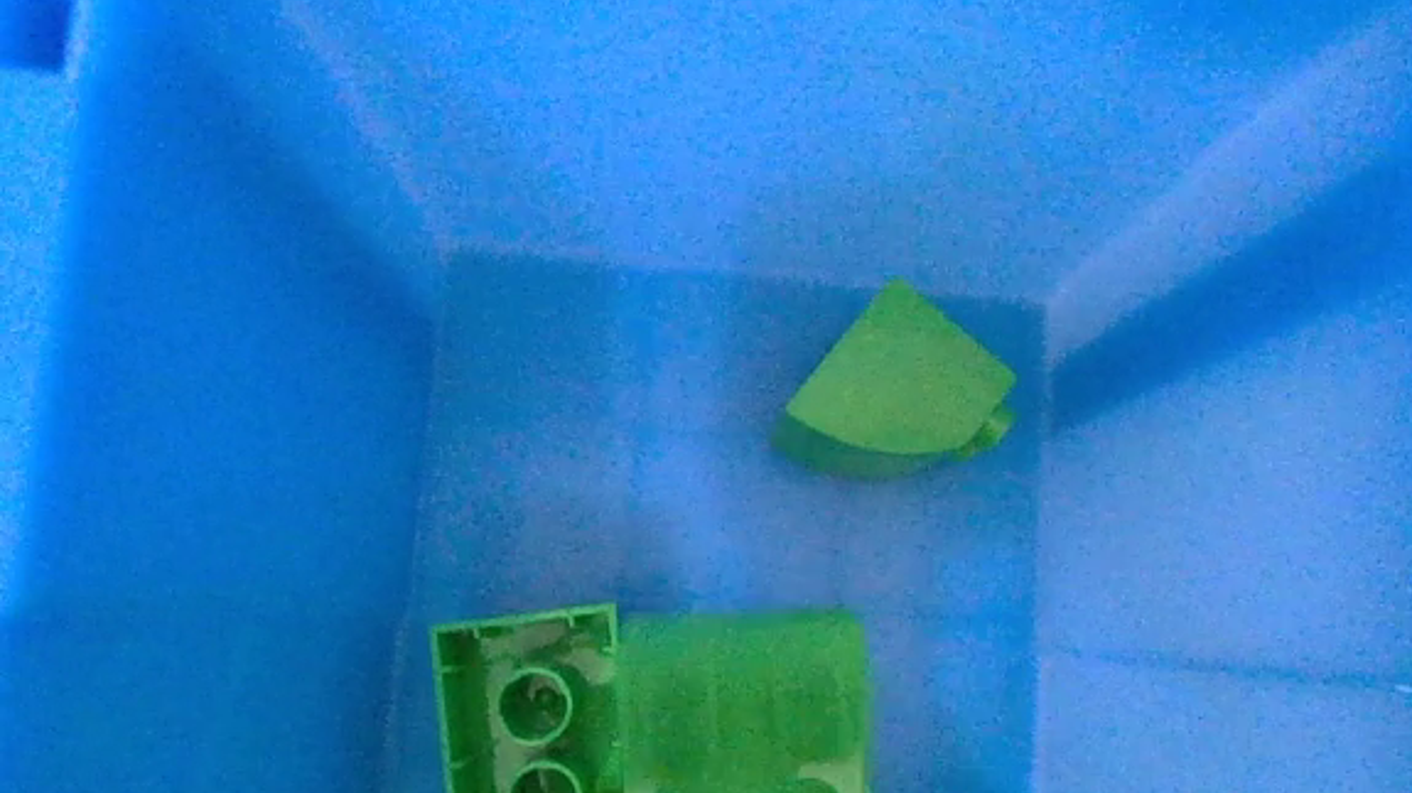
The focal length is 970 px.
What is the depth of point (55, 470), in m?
0.08
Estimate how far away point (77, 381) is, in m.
0.09
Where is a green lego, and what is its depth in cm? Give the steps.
Location: (909, 394)
Endpoints: (848, 475), (966, 334)
Size in pixels = √((966 - 848)² + (475 - 334)²) = 184 px
Actual size ≈ 3.5 cm
Depth = focal length · actual size / size in pixels = 970 · 3.5 / 184 = 18.5 cm
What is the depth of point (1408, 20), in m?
0.10
